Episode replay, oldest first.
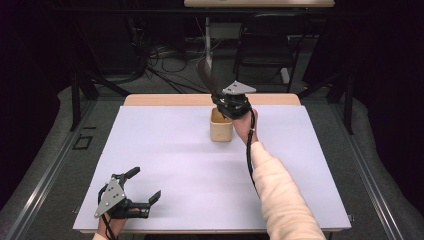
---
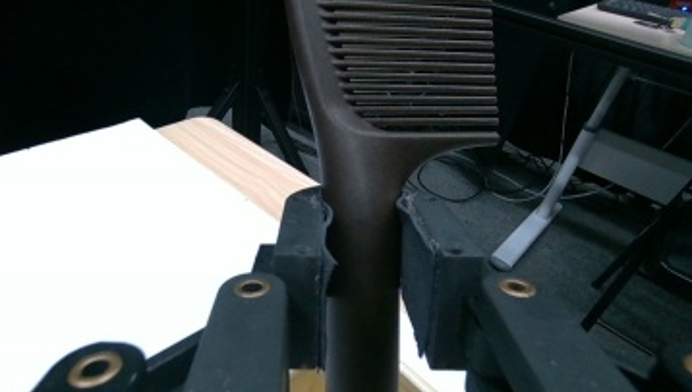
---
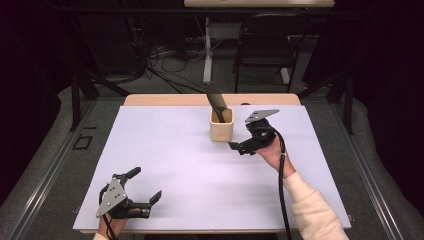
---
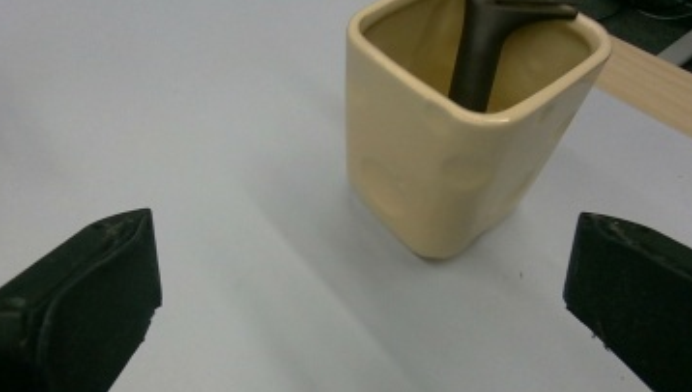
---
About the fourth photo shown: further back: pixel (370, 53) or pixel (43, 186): pixel (43, 186)
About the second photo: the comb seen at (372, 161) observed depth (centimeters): 8.3
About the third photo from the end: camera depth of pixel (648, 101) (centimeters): 135.9
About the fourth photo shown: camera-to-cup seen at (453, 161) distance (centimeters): 15.6
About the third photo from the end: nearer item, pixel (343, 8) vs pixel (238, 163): pixel (343, 8)
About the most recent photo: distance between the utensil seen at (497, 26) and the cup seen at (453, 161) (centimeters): 6.7
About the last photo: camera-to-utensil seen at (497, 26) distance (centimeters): 17.9
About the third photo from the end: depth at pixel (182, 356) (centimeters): 6.3
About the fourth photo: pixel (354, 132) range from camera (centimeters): 20.4
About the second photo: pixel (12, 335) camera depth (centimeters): 25.5
